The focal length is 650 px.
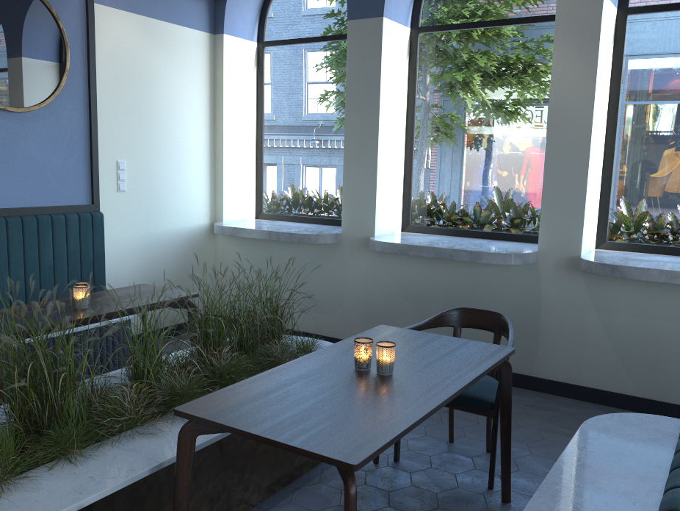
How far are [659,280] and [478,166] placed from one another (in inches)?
70.1

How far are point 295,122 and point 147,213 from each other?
1646mm

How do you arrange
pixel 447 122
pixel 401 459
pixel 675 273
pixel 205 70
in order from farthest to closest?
pixel 205 70 → pixel 447 122 → pixel 675 273 → pixel 401 459

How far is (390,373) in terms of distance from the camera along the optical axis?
99.7 inches

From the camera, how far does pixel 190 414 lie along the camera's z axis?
208 cm

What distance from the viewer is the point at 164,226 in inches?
221

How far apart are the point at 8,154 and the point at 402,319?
3.07 metres

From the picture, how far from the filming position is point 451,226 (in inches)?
213

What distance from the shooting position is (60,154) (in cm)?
469

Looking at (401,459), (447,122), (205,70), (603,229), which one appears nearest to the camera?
(401,459)

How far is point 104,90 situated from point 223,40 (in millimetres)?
1341

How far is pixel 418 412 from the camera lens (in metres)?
2.16

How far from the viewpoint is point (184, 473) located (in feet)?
7.06

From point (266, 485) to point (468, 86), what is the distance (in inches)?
140

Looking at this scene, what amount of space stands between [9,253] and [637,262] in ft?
13.5

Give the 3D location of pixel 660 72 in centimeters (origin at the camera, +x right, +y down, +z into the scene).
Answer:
(219, -125, 449)

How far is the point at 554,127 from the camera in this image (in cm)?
441

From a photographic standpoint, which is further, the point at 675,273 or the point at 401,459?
the point at 675,273

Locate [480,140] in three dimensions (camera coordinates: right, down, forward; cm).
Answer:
(112, -92, 520)

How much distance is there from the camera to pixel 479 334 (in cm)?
484

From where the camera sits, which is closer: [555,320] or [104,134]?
[555,320]

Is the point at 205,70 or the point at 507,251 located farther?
the point at 205,70

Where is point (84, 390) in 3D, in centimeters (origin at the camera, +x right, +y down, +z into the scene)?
(-101, 53, 255)
